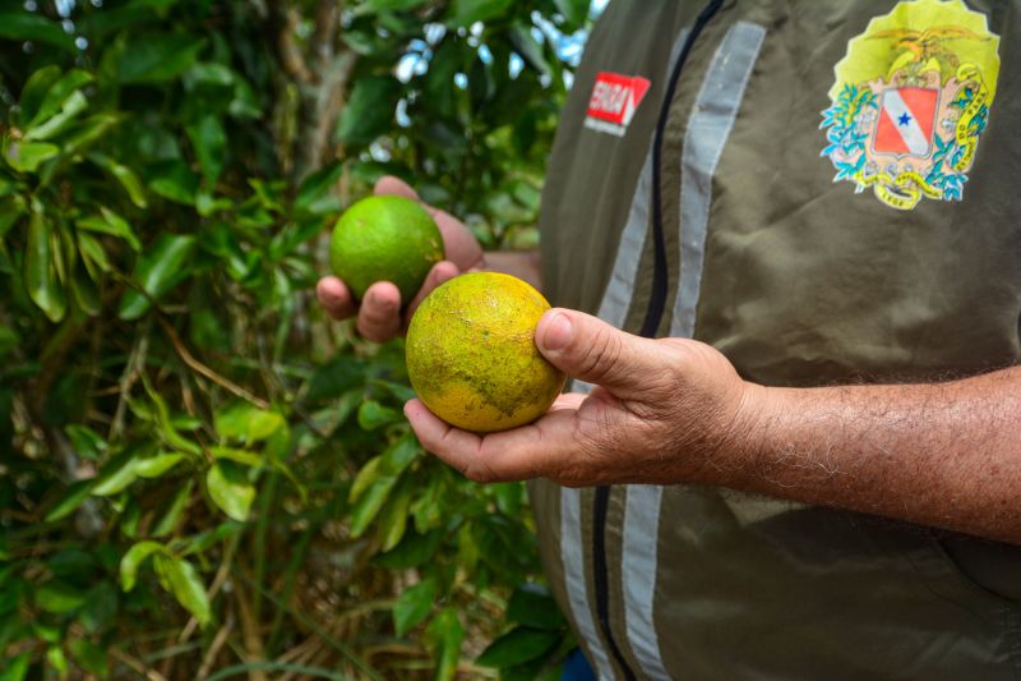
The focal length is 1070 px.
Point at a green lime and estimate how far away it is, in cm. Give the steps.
Pixel: (384, 244)
Edge pixels: (329, 249), (442, 240)
Apparent size = sqrt((442 - 329)**2 + (249 - 240)**2) = 113 px
Actual size ~ 7.0 cm
Distance = focal length * actual size / apparent size = 1070 * 7.0 / 113 = 66.3 cm
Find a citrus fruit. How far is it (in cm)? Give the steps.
Pixel: (481, 353)
Edge pixels: (454, 277), (507, 428)
Apparent size = sqrt((507 - 454)**2 + (428 - 277)**2) = 160 px
Actual size ~ 7.6 cm
Distance = focal length * actual size / apparent size = 1070 * 7.6 / 160 = 50.8 cm
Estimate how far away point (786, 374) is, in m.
0.512
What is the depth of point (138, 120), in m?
0.741
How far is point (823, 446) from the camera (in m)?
0.476
